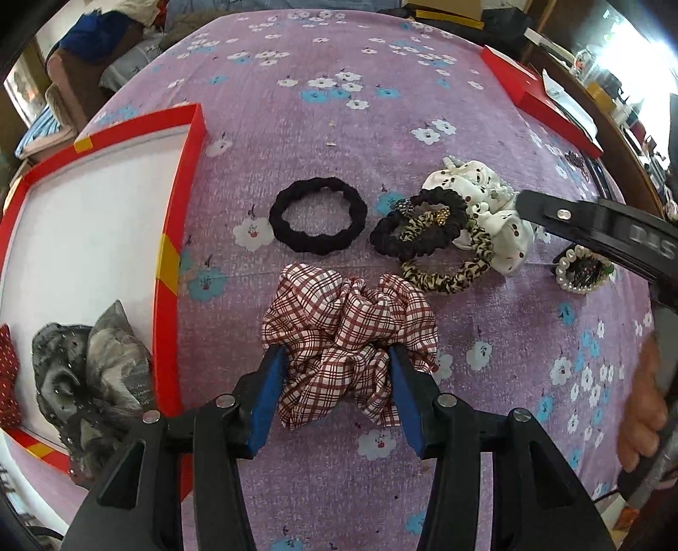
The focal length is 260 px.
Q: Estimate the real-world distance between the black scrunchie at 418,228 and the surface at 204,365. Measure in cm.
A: 14.4
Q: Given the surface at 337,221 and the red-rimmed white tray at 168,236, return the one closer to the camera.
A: red-rimmed white tray at 168,236
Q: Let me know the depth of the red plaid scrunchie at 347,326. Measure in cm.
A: 10.6
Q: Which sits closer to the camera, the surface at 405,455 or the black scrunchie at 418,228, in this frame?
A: surface at 405,455
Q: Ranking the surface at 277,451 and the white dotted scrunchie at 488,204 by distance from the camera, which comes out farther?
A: white dotted scrunchie at 488,204
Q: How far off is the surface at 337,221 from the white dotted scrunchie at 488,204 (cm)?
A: 10.1
